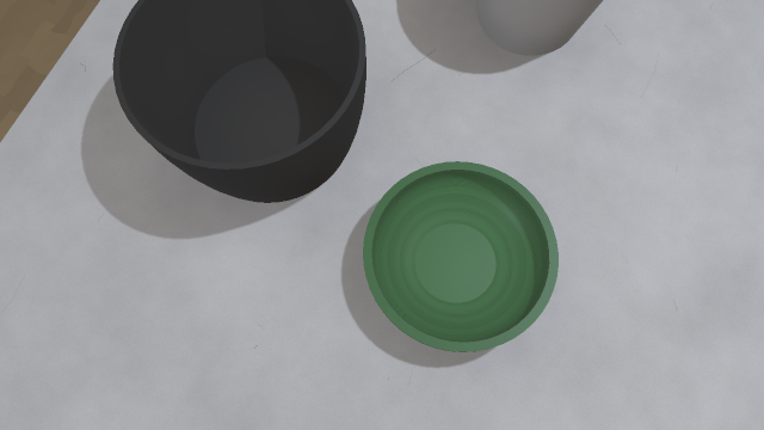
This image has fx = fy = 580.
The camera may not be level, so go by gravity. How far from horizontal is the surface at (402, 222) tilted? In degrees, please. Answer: 34
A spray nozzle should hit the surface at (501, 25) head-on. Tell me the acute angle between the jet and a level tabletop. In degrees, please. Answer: 9
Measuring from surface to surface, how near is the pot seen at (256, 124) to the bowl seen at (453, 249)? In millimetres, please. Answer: 29
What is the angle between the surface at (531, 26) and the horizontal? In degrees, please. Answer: 81
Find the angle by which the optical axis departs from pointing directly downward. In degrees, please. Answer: 17
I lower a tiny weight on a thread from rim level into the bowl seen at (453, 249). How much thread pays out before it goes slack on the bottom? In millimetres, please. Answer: 23
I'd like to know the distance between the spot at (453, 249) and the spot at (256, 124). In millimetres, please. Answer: 130
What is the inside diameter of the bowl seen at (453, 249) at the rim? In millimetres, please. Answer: 85
